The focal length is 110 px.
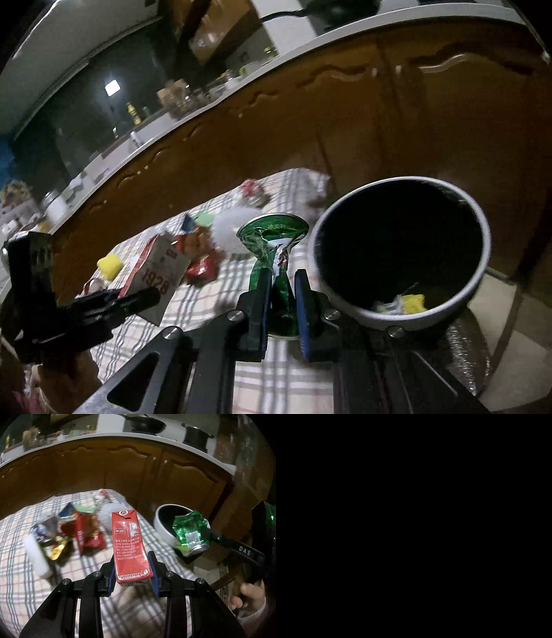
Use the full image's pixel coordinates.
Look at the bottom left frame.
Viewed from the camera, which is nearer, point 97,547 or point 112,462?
point 97,547

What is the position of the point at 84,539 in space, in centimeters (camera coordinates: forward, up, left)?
(18.9, -2.3, 9.2)

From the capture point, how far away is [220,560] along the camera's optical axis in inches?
29.96

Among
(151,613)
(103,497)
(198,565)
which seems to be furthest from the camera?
(198,565)

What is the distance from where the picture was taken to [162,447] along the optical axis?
1.604 feet

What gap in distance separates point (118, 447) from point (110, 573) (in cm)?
77.5

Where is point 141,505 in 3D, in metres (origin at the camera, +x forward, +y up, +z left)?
(0.810, 0.167, -0.068)

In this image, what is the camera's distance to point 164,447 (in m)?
0.484

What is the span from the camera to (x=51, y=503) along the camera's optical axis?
30.6 cm

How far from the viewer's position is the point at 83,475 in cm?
82.8

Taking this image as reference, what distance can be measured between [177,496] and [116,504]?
0.554m

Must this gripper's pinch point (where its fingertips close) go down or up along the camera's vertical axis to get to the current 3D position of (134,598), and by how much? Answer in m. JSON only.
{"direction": "down", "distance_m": 0.089}

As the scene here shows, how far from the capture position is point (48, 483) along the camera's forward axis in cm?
103.3

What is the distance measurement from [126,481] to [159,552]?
0.641 m

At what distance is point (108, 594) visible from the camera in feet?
0.214

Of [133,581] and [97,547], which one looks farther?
[97,547]

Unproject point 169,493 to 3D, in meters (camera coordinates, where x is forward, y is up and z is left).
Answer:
(0.662, 0.231, -0.249)

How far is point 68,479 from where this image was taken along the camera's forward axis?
3.026ft

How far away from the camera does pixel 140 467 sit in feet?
2.057

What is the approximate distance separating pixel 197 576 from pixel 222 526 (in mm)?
467

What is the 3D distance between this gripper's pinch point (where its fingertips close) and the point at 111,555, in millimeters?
98

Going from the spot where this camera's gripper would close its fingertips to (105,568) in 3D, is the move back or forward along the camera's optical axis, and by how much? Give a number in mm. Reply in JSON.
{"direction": "back", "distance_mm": 44}

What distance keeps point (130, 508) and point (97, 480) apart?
652mm

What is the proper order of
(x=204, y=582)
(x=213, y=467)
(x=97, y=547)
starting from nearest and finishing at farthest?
(x=204, y=582) < (x=97, y=547) < (x=213, y=467)

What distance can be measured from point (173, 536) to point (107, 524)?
0.160 m

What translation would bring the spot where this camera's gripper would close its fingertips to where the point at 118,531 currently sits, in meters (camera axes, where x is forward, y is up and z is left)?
(-0.016, 0.031, 0.015)

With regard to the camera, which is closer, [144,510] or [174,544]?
[174,544]
